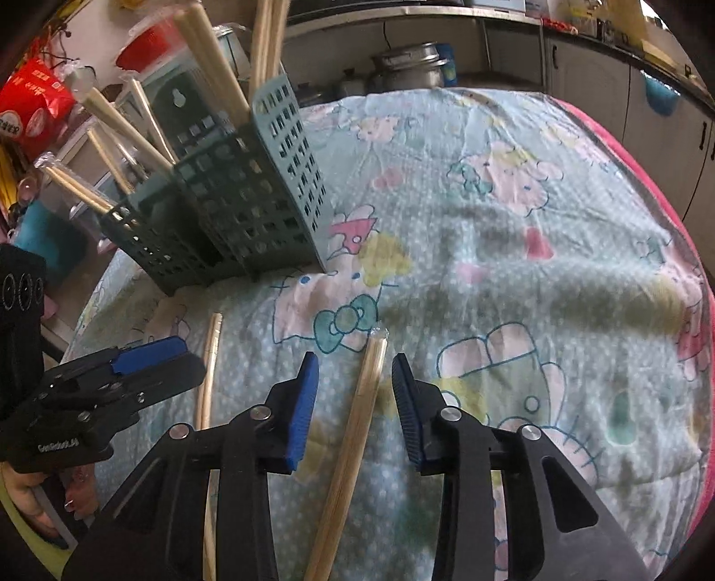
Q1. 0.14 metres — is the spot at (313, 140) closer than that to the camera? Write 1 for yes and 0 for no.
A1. 0

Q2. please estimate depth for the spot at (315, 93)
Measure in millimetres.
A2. about 756 millimetres

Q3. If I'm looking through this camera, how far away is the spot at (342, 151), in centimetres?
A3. about 28.6 centimetres

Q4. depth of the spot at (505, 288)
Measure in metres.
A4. about 0.132 metres

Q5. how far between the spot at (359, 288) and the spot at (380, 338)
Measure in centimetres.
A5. about 3.6 centimetres

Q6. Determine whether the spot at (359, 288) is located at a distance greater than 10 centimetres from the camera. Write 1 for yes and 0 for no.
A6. 1

